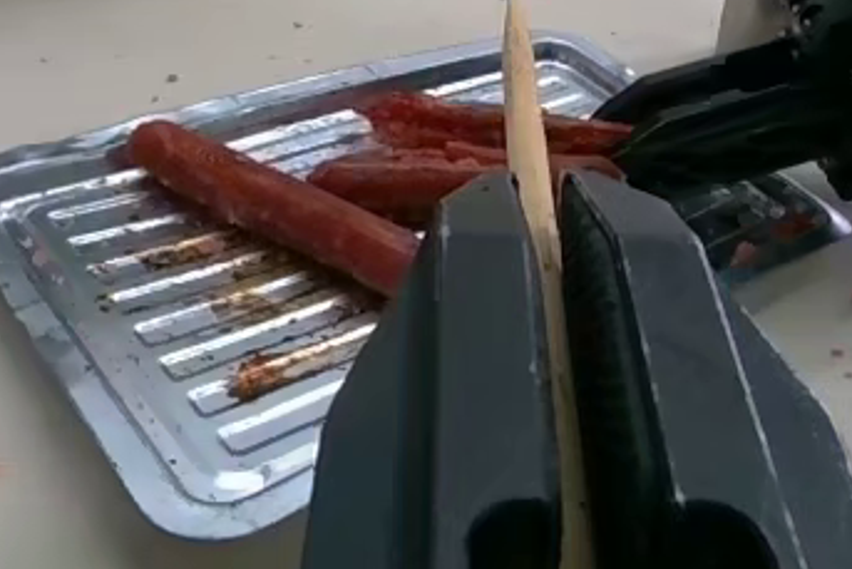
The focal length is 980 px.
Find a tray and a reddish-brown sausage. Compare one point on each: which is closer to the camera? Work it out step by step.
Tray: at (199, 344), depth ≈ 21.1 cm
Reddish-brown sausage: at (299, 217), depth ≈ 24.1 cm
Comparison: 21.1 < 24.1
Closer to the camera: tray
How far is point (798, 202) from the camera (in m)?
0.292
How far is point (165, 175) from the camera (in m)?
0.257
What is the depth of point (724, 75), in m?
0.289
